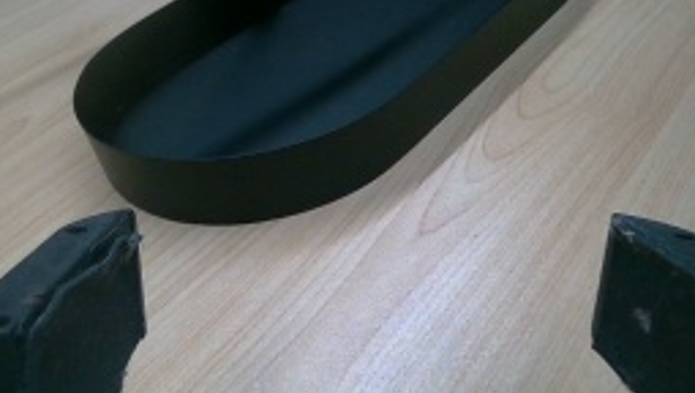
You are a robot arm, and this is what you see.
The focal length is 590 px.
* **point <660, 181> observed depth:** 0.206 m
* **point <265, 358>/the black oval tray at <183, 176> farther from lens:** the black oval tray at <183, 176>
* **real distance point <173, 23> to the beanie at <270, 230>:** not visible
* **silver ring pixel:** not in view
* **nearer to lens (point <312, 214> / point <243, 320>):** point <243, 320>
